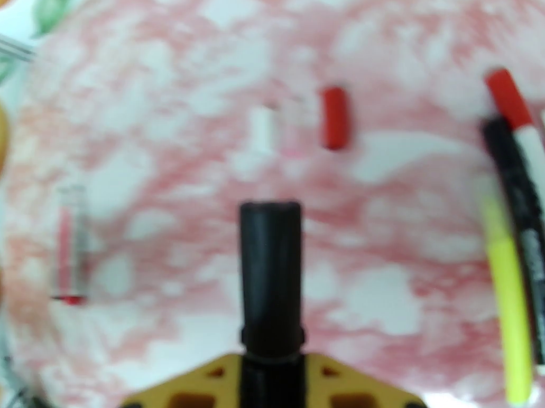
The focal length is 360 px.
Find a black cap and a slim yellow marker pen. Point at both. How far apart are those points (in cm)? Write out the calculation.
Black cap: pixel (271, 236), depth ~ 7.5 cm
Slim yellow marker pen: pixel (504, 261), depth ~ 14.7 cm
Gap across the image ~ 11.8 cm
Depth gap = 14.7 - 7.5 = 7.2 cm
Distance = sqrt(gap across the image**2 + depth gap**2) = sqrt(11.8**2 + 7.2**2) = 13.8 cm
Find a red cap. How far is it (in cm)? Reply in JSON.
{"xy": [510, 105], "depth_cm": 15.2}
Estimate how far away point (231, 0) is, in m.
0.285
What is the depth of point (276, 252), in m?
0.076
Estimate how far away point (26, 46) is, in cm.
62.6
